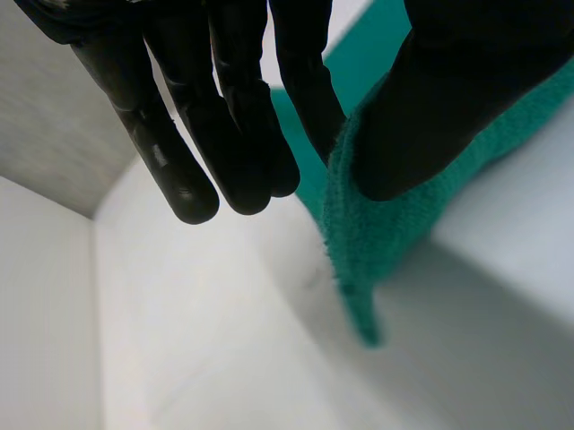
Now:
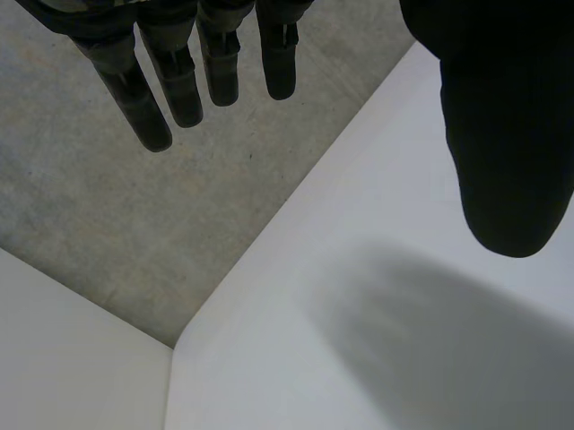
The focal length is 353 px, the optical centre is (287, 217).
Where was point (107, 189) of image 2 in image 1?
[3, 65]
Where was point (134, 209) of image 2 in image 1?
[38, 88]
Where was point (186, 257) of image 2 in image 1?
[98, 138]
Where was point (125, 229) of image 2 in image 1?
[30, 109]
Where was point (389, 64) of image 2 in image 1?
out of view
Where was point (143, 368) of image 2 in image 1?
[69, 233]
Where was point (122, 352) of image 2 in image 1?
[46, 220]
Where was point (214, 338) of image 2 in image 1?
[132, 205]
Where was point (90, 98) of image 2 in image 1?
out of view
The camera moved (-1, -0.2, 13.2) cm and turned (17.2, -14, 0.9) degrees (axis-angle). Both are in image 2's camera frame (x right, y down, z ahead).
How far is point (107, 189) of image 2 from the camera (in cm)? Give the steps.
Same point in image 1: (3, 65)
Lens distortion: small
Corrected for the turn = (3, 65) rotated by (-17.2, 14, -0.9) degrees = (136, 195)
Disparity in x = 136 − 107 = 29 px
Pixels from centre = 136 − 287 = -151 px
Depth = (focal length × move right − pixels from centre × move ahead) / disparity = (353 × (-1) − (-151) × 13.2) / 29 = (-353 − (-1993.2)) / 29 = 1640.2 / 29 = 56.6 cm
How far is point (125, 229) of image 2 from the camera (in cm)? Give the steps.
Same point in image 1: (30, 109)
Lens distortion: small
Corrected for the turn = (30, 109) rotated by (-17.2, 14, -0.9) degrees = (150, 228)
Disparity in x = 150 − 125 = 25 px
Pixels from centre = 150 − 287 = -137 px
Depth = (focal length × move right − pixels from centre × move ahead) / disparity = (353 × (-1) − (-137) × 13.2) / 25 = (-353 − (-1808.4)) / 25 = 1455.4 / 25 = 58.2 cm
